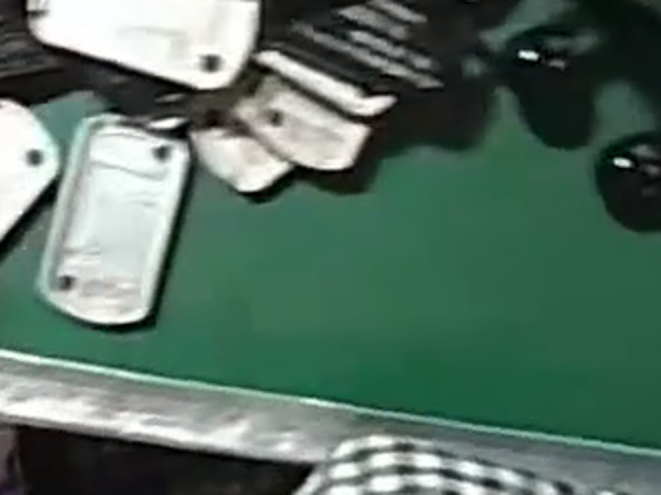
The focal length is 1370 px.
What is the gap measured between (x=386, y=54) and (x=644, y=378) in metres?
0.12

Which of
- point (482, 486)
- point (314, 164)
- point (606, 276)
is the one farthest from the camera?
point (606, 276)

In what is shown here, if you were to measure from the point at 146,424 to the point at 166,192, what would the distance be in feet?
0.20

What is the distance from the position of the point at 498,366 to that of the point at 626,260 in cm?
4.9

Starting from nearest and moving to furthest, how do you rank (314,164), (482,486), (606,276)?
1. (482,486)
2. (314,164)
3. (606,276)

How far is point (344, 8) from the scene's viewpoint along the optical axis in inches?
13.14

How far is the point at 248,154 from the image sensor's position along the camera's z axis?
0.35 m

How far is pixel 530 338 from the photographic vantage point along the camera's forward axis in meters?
0.40

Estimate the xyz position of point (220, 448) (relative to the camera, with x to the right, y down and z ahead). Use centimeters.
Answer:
(-2.9, 5.3, 36.1)

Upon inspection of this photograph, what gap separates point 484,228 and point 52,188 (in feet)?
0.41

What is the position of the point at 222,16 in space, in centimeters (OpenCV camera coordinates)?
(-2.6, -5.7, 33.5)

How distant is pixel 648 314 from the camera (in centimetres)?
38.3

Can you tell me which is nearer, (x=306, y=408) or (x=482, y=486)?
(x=482, y=486)

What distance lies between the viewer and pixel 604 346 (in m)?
0.39

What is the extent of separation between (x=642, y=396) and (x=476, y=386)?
48 mm

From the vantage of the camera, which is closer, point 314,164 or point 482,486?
point 482,486

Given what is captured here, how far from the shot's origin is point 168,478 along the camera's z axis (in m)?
0.45

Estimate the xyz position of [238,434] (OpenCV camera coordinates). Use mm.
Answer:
(-24, 49, 360)

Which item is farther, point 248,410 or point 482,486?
point 248,410

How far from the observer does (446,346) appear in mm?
406

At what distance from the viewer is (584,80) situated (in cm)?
35.7

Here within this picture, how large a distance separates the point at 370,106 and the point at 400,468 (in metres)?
0.09

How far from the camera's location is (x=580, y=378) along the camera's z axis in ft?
1.29
